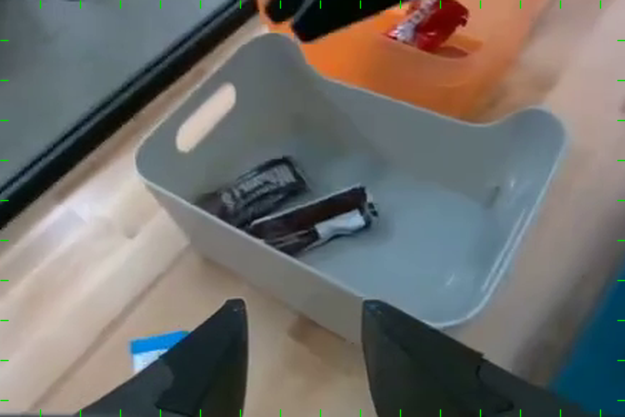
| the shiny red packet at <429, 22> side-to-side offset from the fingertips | 4.5 inches to the right |
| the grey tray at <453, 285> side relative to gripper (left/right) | right |
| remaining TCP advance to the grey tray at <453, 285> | 5.7 inches |
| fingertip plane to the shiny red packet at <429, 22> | 11.3 inches |
